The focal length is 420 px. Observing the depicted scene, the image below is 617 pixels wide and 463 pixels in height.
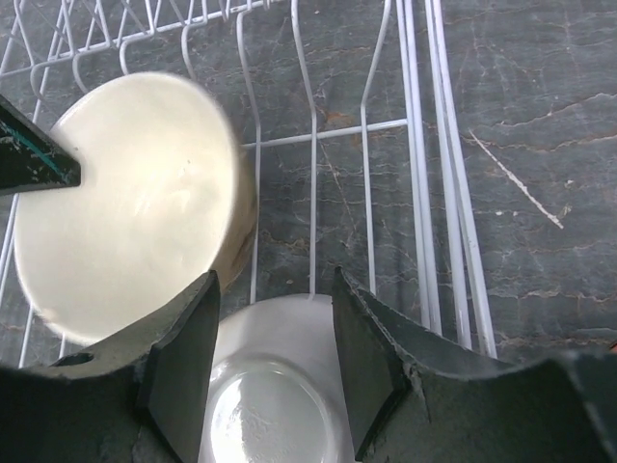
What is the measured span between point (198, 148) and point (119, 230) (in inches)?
2.38

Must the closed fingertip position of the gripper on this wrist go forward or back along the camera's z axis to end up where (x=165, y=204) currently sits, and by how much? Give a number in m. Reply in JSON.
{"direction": "forward", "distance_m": 0.071}

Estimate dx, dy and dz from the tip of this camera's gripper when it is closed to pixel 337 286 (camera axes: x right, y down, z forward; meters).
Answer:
(0.021, 0.000, -0.016)

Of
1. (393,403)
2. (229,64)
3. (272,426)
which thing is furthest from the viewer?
(229,64)

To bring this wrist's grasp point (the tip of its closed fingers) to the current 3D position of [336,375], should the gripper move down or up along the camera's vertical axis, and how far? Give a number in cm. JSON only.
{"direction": "down", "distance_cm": 2.8}

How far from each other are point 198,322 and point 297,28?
0.797ft

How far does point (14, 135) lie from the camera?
168 millimetres

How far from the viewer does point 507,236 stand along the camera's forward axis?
212mm

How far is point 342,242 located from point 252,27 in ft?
0.592

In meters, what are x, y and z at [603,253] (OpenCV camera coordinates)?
(0.134, 0.010, 0.199)

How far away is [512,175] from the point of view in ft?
0.725

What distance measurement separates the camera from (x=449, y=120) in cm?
23.8

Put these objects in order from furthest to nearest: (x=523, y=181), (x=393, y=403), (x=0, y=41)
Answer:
(x=0, y=41) → (x=523, y=181) → (x=393, y=403)

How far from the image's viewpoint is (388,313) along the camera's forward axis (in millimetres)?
104

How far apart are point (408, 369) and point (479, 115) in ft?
0.673

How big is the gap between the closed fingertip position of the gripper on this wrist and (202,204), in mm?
87

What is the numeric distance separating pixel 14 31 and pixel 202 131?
0.350 meters

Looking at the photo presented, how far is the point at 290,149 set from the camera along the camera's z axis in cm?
26.2

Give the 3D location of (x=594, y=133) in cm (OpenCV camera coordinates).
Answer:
(14.2, -4.9, 21.6)

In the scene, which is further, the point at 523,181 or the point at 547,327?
the point at 523,181

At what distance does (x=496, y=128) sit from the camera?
23.1cm

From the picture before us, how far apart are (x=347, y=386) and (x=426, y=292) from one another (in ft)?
0.365

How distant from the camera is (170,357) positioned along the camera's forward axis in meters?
0.080

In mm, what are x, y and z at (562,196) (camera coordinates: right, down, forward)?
(124, -17, 211)

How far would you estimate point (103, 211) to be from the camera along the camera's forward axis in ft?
0.679

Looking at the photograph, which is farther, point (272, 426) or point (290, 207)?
point (290, 207)

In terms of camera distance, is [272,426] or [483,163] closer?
[272,426]
